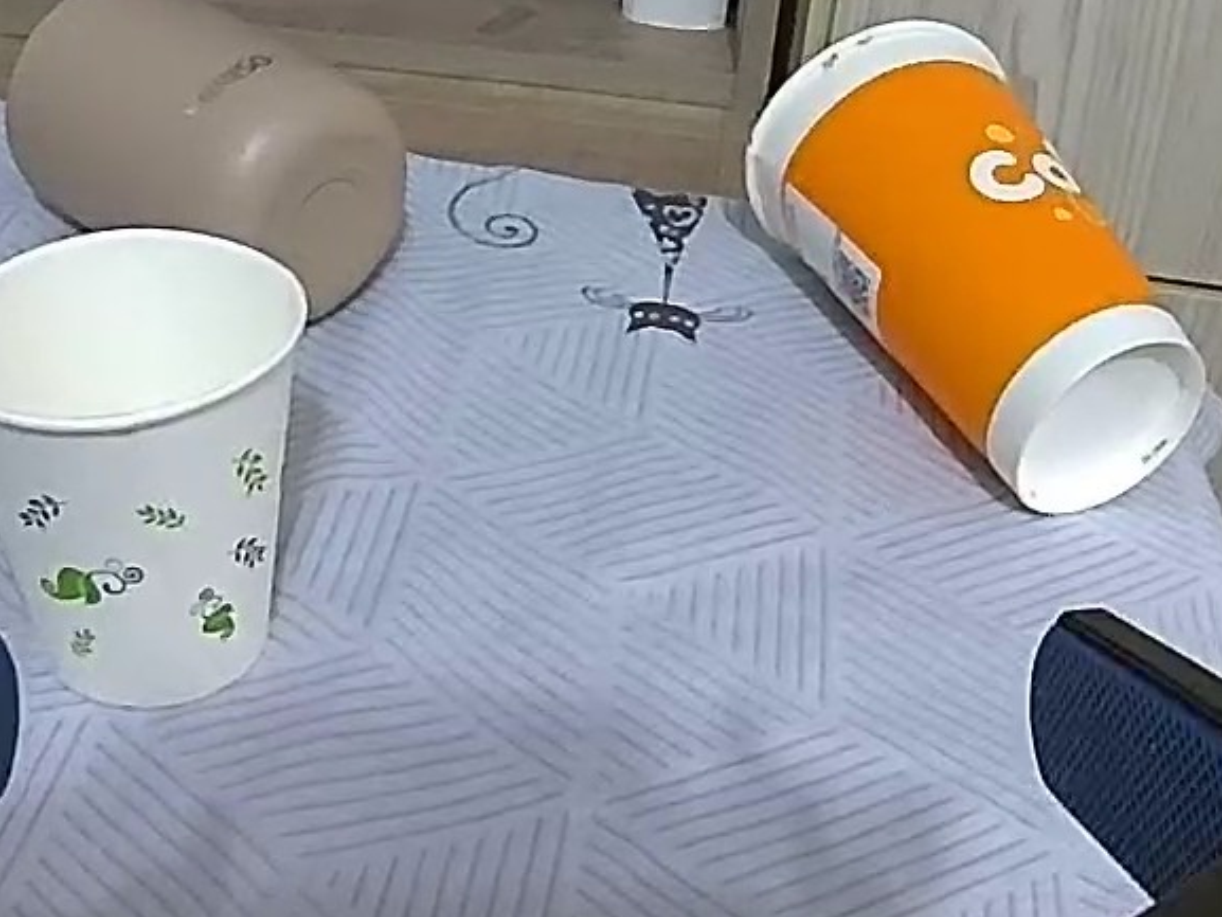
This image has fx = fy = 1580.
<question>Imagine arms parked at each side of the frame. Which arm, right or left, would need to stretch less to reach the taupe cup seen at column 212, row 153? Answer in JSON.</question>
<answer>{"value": "left"}</answer>
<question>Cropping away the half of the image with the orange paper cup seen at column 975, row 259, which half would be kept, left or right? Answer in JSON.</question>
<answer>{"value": "left"}</answer>
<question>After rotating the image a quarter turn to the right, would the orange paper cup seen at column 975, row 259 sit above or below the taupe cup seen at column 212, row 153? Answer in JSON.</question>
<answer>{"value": "below"}</answer>
